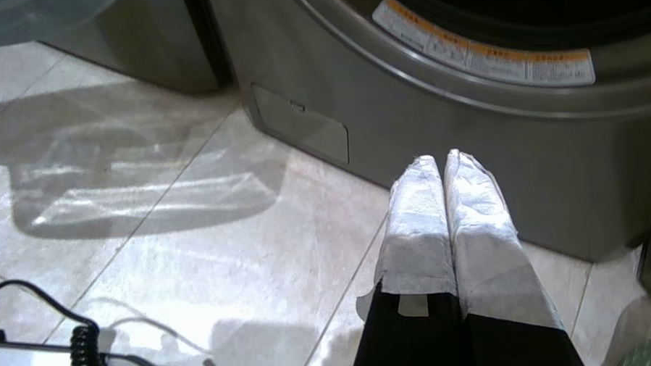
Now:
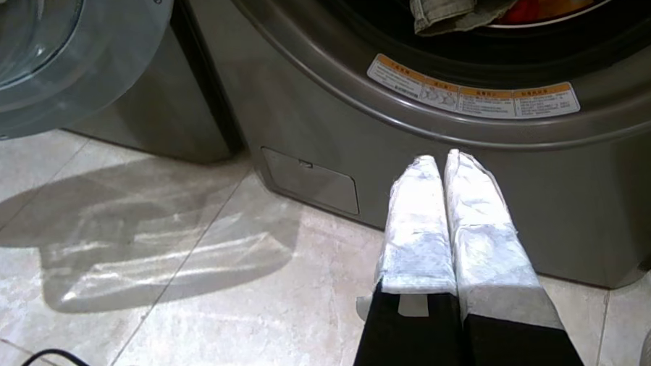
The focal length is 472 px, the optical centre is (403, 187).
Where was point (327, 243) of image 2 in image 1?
[313, 190]
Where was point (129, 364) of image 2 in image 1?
[102, 295]
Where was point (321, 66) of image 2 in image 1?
[323, 3]
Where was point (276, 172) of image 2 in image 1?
[266, 111]
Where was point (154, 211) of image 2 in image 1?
[133, 140]
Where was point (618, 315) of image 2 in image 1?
[598, 289]
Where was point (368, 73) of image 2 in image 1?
[373, 16]
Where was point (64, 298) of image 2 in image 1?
[34, 221]
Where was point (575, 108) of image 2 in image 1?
[590, 79]
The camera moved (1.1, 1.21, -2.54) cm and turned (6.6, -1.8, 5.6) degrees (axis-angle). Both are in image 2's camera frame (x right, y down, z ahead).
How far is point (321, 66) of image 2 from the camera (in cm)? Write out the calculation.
Match in image 1: (323, 3)
Lens distortion: small
With the camera's turn undone = (323, 3) rotated by (-6.6, 1.8, -5.6) degrees = (327, 71)
Parallax in x = 327 - 321 = 6 px, too small to triangulate
Depth by eye ~ 54.9 cm
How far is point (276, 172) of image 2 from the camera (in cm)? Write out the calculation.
Match in image 1: (266, 111)
Lens distortion: small
With the camera's turn undone = (266, 111) rotated by (-6.6, 1.8, -5.6) degrees = (279, 179)
Parallax in y = 179 - 172 = 7 px, too small to triangulate
Depth by eye ~ 77.0 cm
